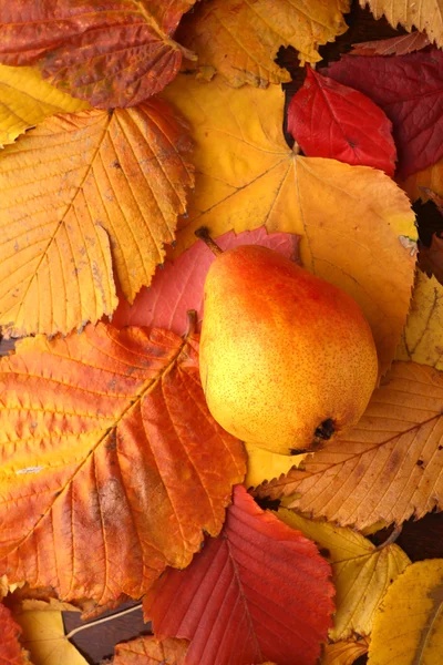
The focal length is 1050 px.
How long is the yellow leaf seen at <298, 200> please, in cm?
Roughly 13.9 centimetres

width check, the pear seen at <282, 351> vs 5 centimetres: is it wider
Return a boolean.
True

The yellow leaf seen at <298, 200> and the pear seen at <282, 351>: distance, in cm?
Roughly 8.9 centimetres

